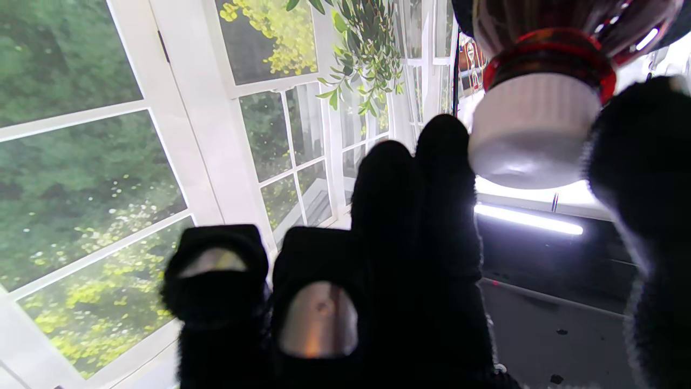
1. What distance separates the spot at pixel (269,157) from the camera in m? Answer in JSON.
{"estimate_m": 0.577}
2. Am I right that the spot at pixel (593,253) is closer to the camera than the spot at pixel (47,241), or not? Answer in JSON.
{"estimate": false}
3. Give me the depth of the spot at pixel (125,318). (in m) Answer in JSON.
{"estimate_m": 0.434}
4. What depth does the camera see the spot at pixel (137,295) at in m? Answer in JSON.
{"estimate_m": 0.439}
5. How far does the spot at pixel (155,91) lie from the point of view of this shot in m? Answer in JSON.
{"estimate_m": 0.391}
